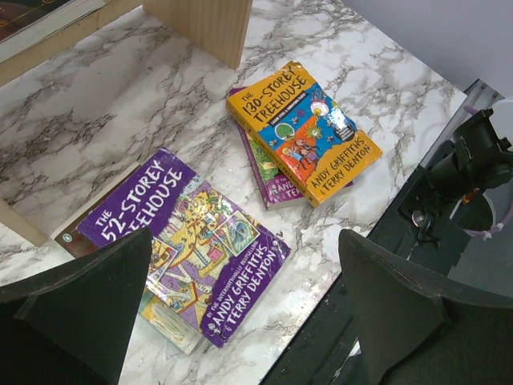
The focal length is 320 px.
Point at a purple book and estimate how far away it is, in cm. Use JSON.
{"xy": [216, 258], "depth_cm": 34.2}
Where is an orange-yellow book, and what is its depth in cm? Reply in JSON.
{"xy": [316, 144], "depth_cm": 43.8}
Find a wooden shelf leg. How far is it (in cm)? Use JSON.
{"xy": [214, 24], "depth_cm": 48.5}
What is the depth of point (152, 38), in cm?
52.0
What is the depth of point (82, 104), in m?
0.44
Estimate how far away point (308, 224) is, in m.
0.44
